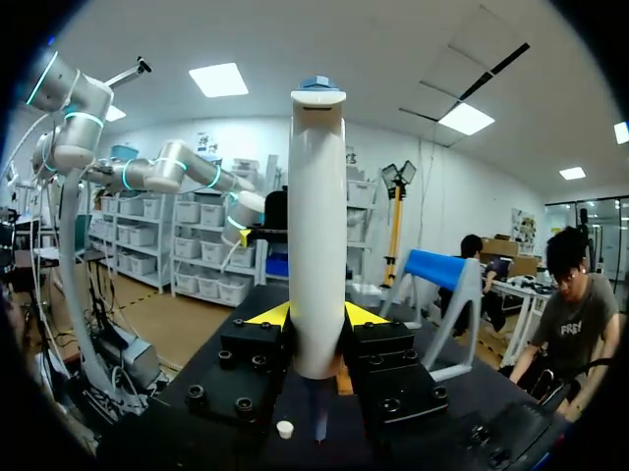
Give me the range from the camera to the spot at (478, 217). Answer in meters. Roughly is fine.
2.7 meters
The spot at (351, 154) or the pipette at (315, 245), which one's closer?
The pipette at (315, 245)
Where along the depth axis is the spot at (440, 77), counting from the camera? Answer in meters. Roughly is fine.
1.3 meters
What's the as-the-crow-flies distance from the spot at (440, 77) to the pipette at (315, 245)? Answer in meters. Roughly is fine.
2.3 meters
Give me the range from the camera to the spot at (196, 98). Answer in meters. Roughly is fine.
2.0 meters
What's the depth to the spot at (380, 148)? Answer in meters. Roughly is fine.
2.7 meters
